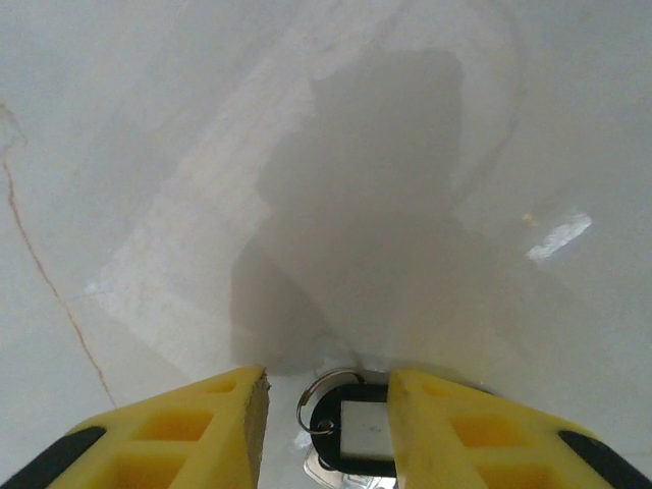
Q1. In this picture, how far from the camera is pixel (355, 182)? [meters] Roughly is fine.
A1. 0.08 meters

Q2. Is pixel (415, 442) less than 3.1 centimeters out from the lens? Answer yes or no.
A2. no

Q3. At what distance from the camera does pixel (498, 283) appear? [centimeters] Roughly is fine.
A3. 9 centimeters

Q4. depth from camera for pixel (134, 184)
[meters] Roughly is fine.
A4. 0.09 meters

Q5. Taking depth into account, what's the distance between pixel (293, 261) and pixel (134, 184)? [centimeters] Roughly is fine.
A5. 4 centimeters

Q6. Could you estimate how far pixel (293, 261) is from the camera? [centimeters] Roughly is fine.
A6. 9 centimeters

